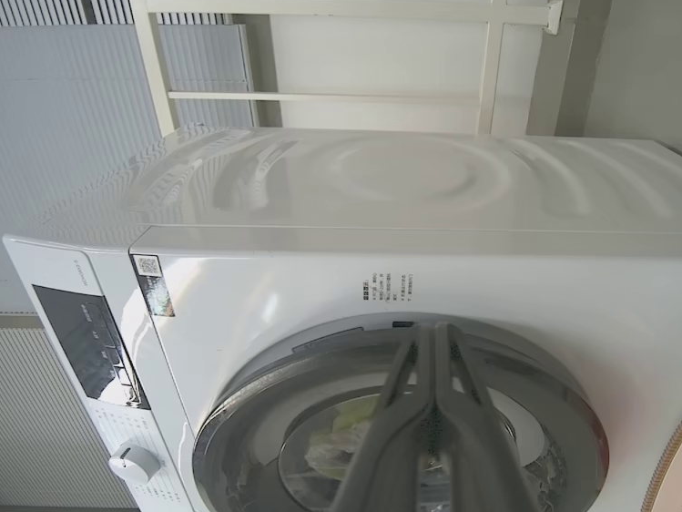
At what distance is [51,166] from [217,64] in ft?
1.701

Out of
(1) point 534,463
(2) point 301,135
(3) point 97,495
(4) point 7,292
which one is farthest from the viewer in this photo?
(3) point 97,495

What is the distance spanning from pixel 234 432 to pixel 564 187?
0.454 meters

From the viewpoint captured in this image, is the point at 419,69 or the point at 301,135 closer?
the point at 301,135

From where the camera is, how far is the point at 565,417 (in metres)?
0.404

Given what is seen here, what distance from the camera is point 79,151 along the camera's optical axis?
123.1 cm

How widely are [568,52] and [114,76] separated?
3.380ft

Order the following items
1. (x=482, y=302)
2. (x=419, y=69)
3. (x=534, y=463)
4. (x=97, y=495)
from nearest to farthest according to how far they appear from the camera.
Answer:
(x=482, y=302), (x=534, y=463), (x=419, y=69), (x=97, y=495)

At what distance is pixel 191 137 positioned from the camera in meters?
0.725

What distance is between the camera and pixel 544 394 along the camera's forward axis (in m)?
0.391

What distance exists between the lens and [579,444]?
421mm

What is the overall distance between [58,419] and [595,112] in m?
1.906

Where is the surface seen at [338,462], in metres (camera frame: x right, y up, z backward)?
(-0.003, -0.244, -0.533)

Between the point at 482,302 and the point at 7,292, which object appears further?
the point at 7,292

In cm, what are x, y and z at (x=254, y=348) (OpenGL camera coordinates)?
(-8.2, -9.0, -45.6)

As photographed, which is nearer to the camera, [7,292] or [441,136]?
[441,136]

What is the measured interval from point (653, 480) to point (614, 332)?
0.251 meters

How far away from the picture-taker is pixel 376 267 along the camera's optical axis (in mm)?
389

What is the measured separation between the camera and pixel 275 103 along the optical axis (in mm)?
1140

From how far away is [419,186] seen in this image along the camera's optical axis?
0.522 meters

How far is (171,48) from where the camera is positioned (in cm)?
110.4

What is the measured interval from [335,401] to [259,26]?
92.9 centimetres

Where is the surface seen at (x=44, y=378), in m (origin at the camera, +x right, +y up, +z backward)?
(-0.948, -0.396, -1.587)
